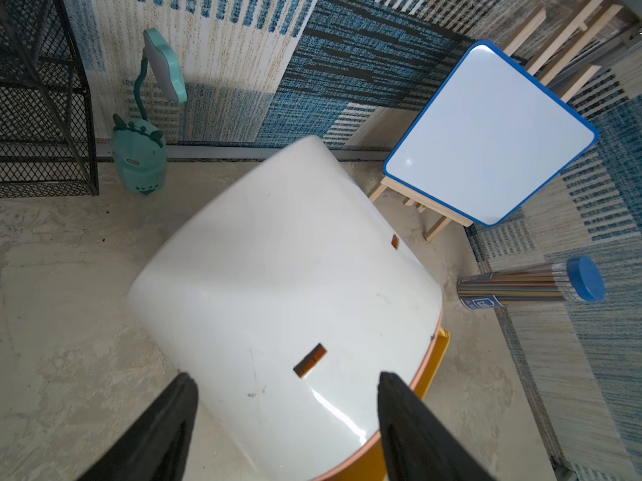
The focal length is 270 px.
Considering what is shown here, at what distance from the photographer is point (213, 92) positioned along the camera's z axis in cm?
34.2

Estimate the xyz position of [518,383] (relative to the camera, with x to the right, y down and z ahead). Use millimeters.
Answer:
(433, 297, 657)

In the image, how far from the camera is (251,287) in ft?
0.506

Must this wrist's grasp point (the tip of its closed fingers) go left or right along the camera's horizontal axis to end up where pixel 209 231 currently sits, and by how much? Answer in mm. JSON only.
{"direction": "left", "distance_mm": 56}

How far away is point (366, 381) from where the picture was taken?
170mm

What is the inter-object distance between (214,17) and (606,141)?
0.703 metres

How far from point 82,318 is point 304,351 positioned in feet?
0.963

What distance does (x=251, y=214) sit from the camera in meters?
0.161

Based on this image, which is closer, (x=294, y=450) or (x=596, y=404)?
(x=294, y=450)

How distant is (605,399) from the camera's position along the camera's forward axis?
1.998 ft

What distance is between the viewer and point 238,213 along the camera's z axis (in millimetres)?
159

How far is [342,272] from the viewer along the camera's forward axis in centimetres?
17.7

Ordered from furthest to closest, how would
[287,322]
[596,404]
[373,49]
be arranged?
[596,404]
[373,49]
[287,322]

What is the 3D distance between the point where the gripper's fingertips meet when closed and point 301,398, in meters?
0.077

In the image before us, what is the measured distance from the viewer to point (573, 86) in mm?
439

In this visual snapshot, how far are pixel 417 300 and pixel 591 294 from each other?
43.5cm

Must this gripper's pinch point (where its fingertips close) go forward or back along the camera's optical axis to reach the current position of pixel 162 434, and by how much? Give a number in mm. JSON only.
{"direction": "back", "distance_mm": 29}

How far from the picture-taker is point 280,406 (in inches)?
6.39

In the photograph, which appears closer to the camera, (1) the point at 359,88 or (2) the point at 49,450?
(2) the point at 49,450

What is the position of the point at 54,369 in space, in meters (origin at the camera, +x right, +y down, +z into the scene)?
(-0.286, 0.131, 0.261)

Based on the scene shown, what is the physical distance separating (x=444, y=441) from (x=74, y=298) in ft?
1.258

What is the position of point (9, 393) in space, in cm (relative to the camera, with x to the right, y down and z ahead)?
(-31.3, 14.5, 23.9)

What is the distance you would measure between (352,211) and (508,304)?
521 mm

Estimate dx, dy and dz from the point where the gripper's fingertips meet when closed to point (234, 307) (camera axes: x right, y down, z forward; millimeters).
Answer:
(-40, -12, 57)

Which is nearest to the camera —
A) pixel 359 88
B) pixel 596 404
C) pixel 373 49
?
pixel 373 49

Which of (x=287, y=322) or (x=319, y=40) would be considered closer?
(x=287, y=322)

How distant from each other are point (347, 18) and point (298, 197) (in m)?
0.254
